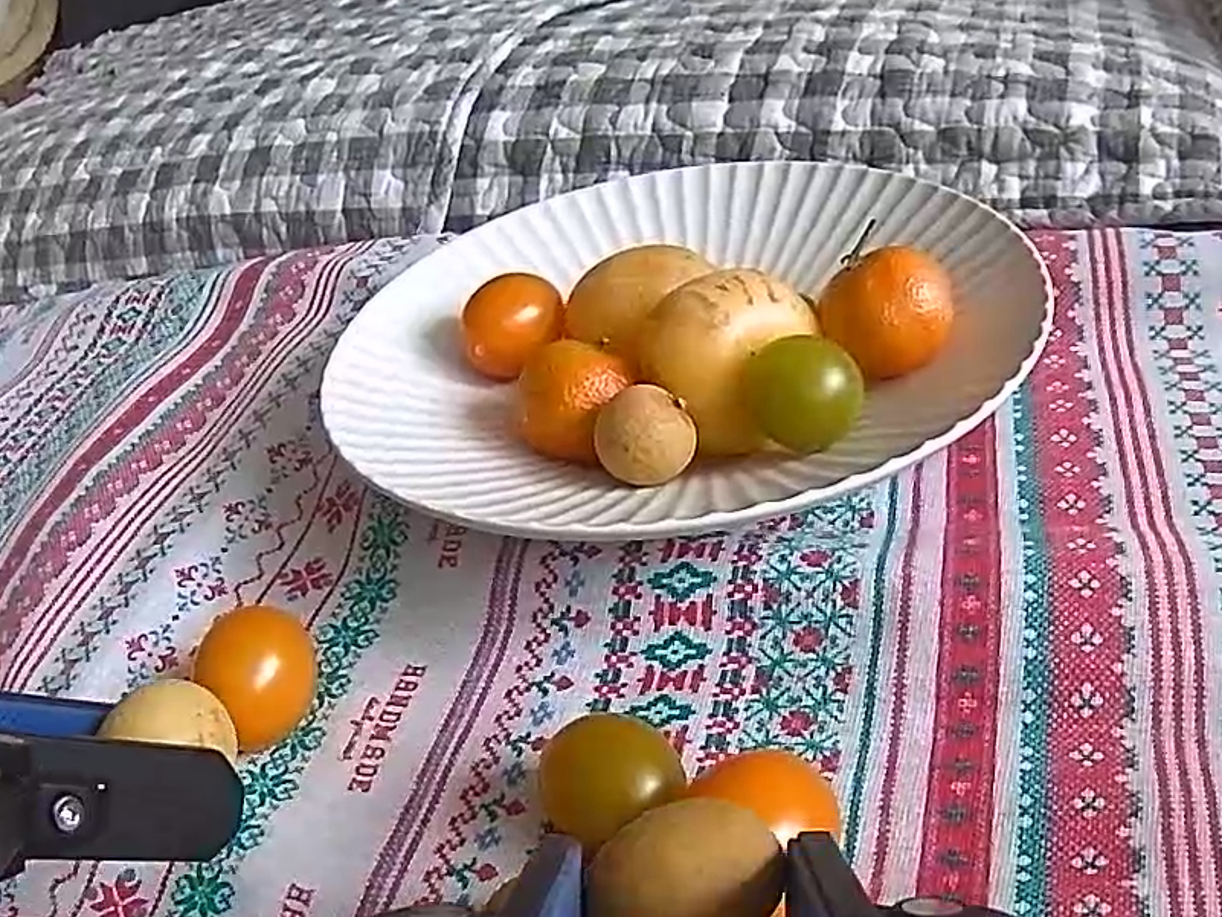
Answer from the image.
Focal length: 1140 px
Q: The white plate @ (x=406, y=412) would fall on which page of a book spread, right or left, if the image is printed mirrored?
A: right
Q: If the small orange tomato @ (x=517, y=308) were nudged slightly to the right from the camera's view, would the small orange tomato @ (x=517, y=308) and the green fruit @ (x=797, y=385) end up closer together or further apart?
A: closer together
Q: By the rule that equal-sized things look smaller with distance, which of two equal-sized objects at these positions would seem smallest, the green fruit @ (x=797, y=385) or the brown round fruit @ (x=687, y=881)?
A: the green fruit
Q: For someone facing the lens head-on, which arm, right or left, would have to reach across their body to touch the green fruit @ (x=797, y=385)?
A: right
